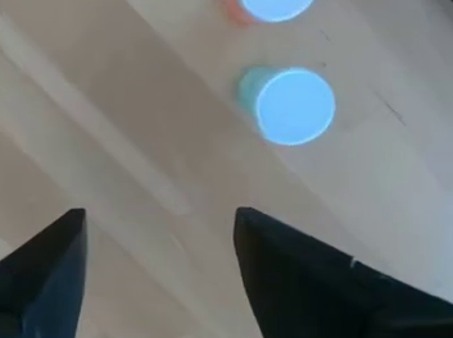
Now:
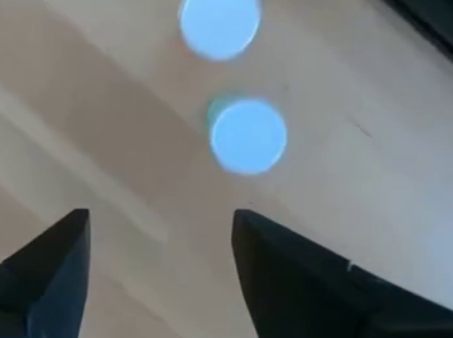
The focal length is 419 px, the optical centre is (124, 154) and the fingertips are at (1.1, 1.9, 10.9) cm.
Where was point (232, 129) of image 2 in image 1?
[280, 97]
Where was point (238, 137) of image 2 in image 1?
[285, 106]
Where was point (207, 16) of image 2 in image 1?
out of view
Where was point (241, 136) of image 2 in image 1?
[289, 105]
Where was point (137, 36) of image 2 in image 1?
out of view
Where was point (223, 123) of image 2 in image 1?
[271, 90]
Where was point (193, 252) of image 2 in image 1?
[210, 229]
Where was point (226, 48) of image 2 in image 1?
[284, 9]
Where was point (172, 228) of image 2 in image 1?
[192, 204]
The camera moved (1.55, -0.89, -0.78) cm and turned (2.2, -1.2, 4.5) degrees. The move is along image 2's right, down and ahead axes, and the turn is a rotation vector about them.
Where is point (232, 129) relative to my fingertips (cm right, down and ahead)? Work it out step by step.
Match in image 1: (280, 97)
Lens distortion: small
Corrected for the turn = (280, 97) rotated by (-2.2, 1.2, -4.5) degrees = (285, 100)
Parallax in x = 285 - 232 = 53 px
Pixels from centre = 285 - 124 = 161 px
Depth = (focal length × move right - pixels from centre × move ahead) / parallax = (419 × 1.55 - 161 × (-0.78)) / 53 = (649.45 - (-125.58)) / 53 = 775.03 / 53 = 14.6 cm
Right of the camera = (x - centre x) × depth / focal length = (232 - 124) × 14.6 / 419 = 3.8 cm
Down from the camera = (y - centre y) × depth / focal length = (129 - 154) × 14.6 / 419 = -0.9 cm
From the fingertips = (right, down, depth) - fingertips = (3.8, -0.9, 14.6) - (1.1, 1.9, 10.9) = (2.7, -2.8, 3.7) cm
Is that point where the fingertips would close? no
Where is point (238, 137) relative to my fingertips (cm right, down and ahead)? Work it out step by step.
Match in image 1: (285, 106)
Lens distortion: small
Corrected for the turn = (285, 106) rotated by (-2.2, 1.2, -4.5) degrees = (291, 109)
Parallax in x = 291 - 238 = 53 px
Pixels from centre = 291 - 124 = 167 px
Depth = (focal length × move right - pixels from centre × move ahead) / parallax = (419 × 1.55 - 167 × (-0.78)) / 53 = (649.45 - (-130.26)) / 53 = 779.71 / 53 = 14.7 cm
Right of the camera = (x - centre x) × depth / focal length = (238 - 124) × 14.7 / 419 = 4.0 cm
Down from the camera = (y - centre y) × depth / focal length = (137 - 154) × 14.7 / 419 = -0.6 cm
From the fingertips = (right, down, depth) - fingertips = (4.0, -0.6, 14.7) - (1.1, 1.9, 10.9) = (2.9, -2.5, 3.8) cm
Is that point where the fingertips would close? no
